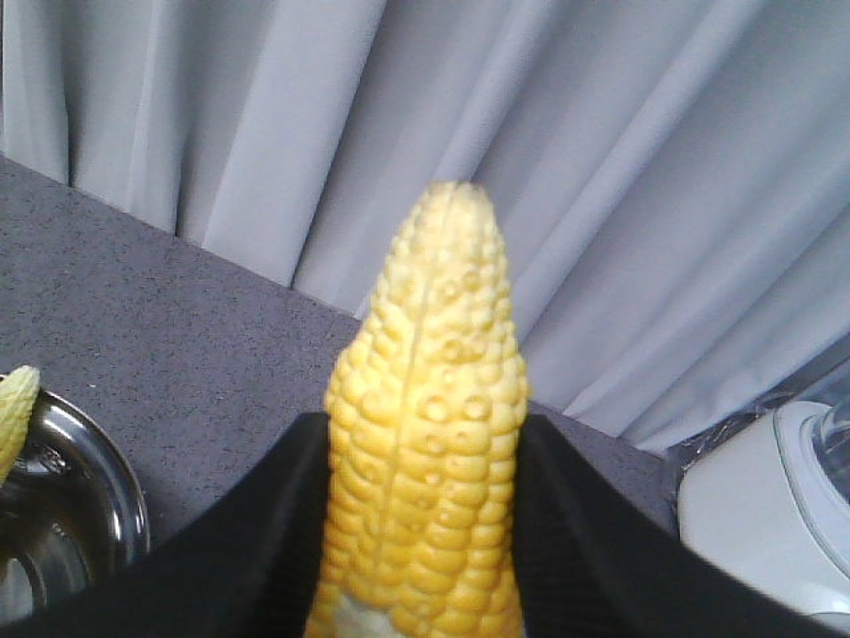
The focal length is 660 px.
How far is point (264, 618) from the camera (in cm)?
7.4
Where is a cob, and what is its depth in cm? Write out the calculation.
Position in the image: (426, 398)
Endpoints: (325, 408), (524, 414)
Span in the image = sqrt((524 - 325)^2 + (414 - 408)^2) = 199 px
Actual span ≈ 3.4 cm
Distance from the camera = focal length * actual span / span in the image = 660 * 3.4 / 199 = 11.3 cm
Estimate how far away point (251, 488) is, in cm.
8.9
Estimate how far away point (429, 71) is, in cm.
54.0
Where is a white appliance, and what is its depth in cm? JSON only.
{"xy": [763, 504], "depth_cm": 55.6}
